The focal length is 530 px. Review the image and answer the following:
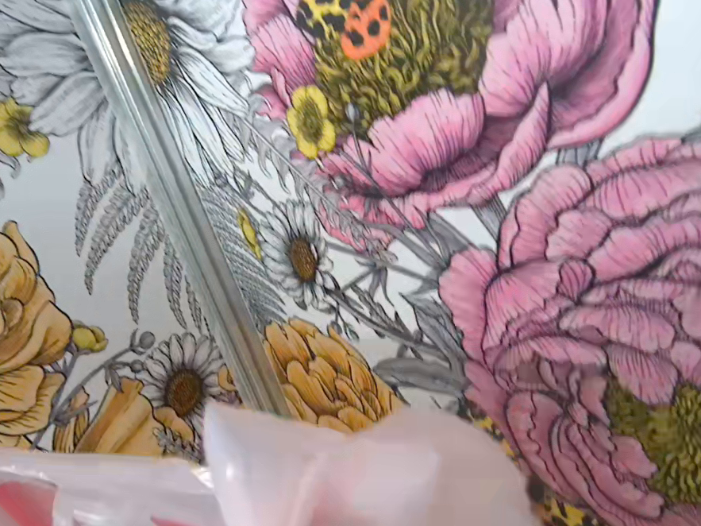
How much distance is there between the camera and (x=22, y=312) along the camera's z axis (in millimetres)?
504

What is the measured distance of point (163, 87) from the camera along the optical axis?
0.551 metres

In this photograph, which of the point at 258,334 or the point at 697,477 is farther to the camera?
the point at 258,334

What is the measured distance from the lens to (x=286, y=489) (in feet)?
0.312

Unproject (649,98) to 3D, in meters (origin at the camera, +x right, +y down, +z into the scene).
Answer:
(0.146, -0.078, 0.289)

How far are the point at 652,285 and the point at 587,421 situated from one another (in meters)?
0.114

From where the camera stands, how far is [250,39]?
436 mm

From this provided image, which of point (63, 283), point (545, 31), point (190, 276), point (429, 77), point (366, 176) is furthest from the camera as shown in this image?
point (190, 276)

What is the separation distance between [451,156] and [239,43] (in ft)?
0.698

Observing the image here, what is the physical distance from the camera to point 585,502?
445 millimetres

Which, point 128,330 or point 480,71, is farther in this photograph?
point 128,330

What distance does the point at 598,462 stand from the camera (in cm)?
41.7

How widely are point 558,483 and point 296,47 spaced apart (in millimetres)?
371

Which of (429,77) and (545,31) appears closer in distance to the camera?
(545,31)

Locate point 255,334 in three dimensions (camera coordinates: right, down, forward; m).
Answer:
(-0.122, 0.081, 0.658)

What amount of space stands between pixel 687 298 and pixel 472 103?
0.500 ft

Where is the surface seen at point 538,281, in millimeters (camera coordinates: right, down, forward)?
(119, 9, 379)

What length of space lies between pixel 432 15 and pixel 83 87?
1.307 ft

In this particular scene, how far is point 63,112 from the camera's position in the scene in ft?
1.706

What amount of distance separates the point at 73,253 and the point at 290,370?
0.923 feet

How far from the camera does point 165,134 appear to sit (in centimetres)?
57.4

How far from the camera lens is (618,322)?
1.176 ft

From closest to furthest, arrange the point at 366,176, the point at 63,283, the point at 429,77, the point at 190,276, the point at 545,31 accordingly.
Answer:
1. the point at 545,31
2. the point at 429,77
3. the point at 366,176
4. the point at 63,283
5. the point at 190,276
